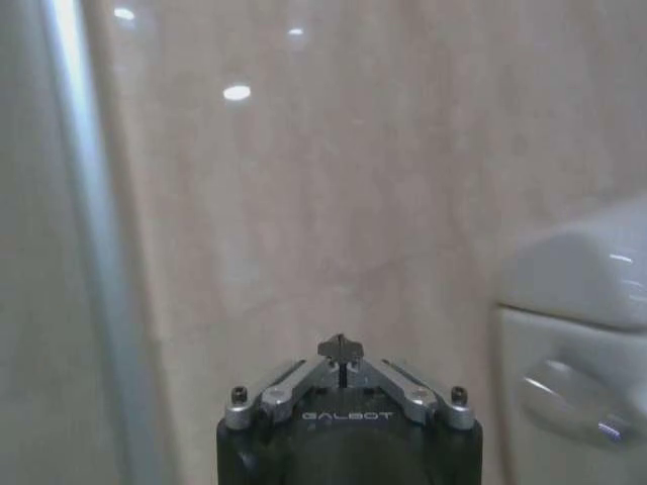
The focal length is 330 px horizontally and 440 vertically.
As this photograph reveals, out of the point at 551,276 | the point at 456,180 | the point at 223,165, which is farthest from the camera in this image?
the point at 456,180

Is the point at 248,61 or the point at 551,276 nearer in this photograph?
the point at 551,276

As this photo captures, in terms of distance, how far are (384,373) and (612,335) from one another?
0.209 m

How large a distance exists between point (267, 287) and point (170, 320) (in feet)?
0.337

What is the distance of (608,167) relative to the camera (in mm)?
432

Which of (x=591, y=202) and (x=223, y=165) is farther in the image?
(x=591, y=202)

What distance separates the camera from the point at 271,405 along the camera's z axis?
122 millimetres

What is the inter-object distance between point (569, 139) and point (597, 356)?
27.2 centimetres

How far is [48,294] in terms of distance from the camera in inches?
12.29

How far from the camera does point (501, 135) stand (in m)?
0.411

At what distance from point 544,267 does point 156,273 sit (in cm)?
38.3

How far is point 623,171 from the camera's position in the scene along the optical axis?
435mm

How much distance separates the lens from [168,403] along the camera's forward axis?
0.330 meters

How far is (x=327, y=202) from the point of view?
1.220 feet

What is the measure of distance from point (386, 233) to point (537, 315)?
161 millimetres

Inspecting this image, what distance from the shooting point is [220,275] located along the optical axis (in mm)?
349

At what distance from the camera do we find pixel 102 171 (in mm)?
322

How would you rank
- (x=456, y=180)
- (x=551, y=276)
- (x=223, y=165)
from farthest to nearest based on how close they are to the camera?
(x=456, y=180) > (x=223, y=165) > (x=551, y=276)

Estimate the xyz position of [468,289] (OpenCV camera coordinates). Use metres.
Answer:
(0.168, 0.035, 0.387)

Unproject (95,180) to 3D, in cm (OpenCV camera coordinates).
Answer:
(-22.7, -5.1, 31.7)

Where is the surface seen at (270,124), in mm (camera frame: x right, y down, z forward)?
(-65, -107, 372)

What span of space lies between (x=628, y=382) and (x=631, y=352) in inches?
0.64

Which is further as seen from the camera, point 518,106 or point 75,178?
point 518,106
